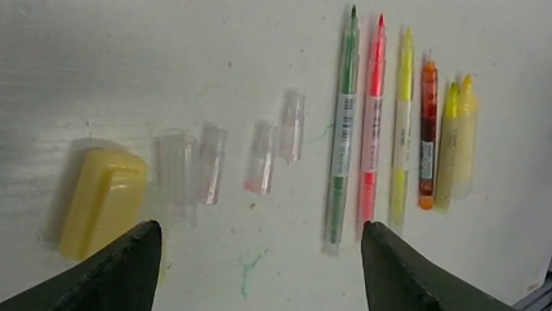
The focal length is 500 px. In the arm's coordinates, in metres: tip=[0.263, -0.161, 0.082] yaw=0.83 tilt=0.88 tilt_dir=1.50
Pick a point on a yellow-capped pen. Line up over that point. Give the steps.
Yellow-capped pen: at (406, 53)
Going straight down, the gripper lands at: (143, 159)
Offset right in the image ~ 0.174 m
Offset up in the image ~ 0.023 m
Image right, in the arm's axes = (cos(yaw), sin(yaw)) = (cos(0.83), sin(0.83)) = (0.675, 0.738)
Image up, in the arm's axes = (-sin(yaw), cos(yaw)) = (-0.738, 0.675)
Move = offset right * image right + offset up * image up = 0.174 * (0.675, 0.738) + 0.023 * (-0.738, 0.675) = (0.100, 0.144) m
New position = tip + move = (0.263, -0.161) + (0.100, 0.144) = (0.363, -0.017) m
Distance to move = sqrt(0.100**2 + 0.144**2) = 0.175 m
Lined up to begin with (within 0.02 m)? 0.175 >= 0.02, so no
